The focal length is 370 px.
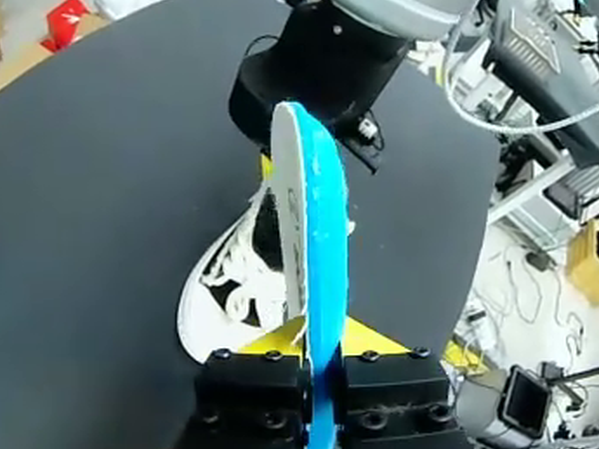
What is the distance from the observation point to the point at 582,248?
1755 mm

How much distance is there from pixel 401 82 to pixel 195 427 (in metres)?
0.710

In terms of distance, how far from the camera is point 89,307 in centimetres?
31.6

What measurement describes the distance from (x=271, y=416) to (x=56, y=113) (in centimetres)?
47.1

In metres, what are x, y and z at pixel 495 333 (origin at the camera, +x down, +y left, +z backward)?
(0.523, -0.878, -1.455)

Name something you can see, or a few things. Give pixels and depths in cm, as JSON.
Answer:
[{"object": "sneaker", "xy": [219, 297], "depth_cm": 31.8}, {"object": "insole", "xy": [313, 247], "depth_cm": 9.4}]

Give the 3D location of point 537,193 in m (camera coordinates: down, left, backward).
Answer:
(-0.126, -1.152, -1.513)

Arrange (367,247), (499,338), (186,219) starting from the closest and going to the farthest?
(186,219) → (367,247) → (499,338)

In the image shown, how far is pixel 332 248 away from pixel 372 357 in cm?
3.0

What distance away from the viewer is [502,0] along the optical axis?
1.401m

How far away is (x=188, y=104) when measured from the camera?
1.506 feet

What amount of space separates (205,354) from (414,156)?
0.440 metres

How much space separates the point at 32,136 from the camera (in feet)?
1.175

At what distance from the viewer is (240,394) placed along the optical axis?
0.078 metres

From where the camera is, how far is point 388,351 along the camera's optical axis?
0.092 meters

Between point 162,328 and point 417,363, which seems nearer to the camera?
point 417,363

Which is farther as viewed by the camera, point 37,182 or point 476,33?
point 476,33

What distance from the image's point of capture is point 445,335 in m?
0.448
